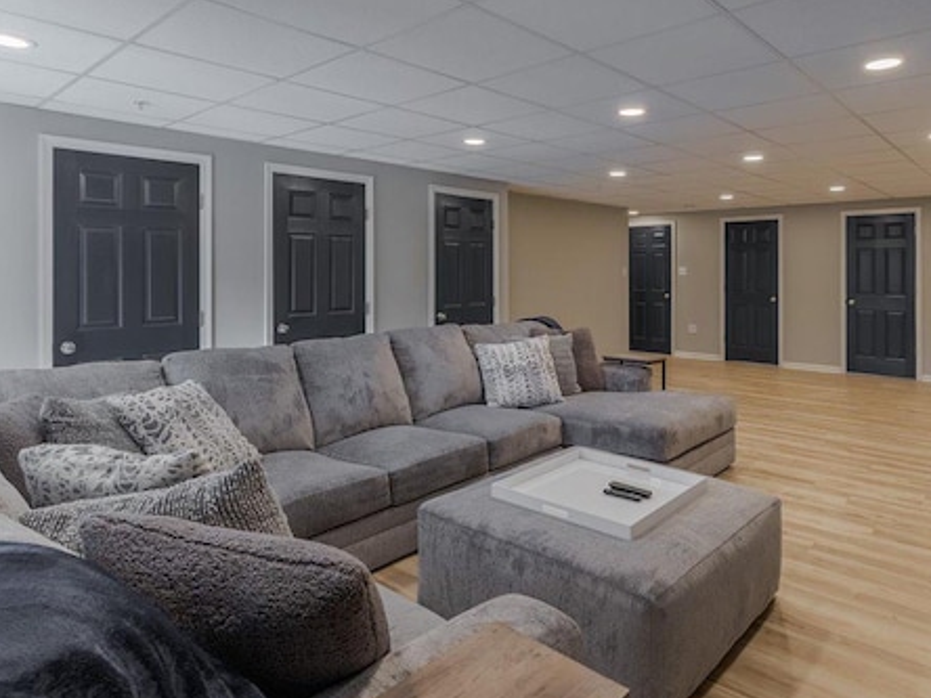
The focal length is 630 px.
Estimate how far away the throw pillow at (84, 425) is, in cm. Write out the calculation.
Opposite edges: (42, 436), (139, 447)
Real size ≈ 32.7 cm
Apparent size = sqrt((139 - 42)^2 + (447 - 436)^2) = 98 px
Distance from the camera = focal length * real size / apparent size = 630 * 32.7 / 98 = 210.2 cm
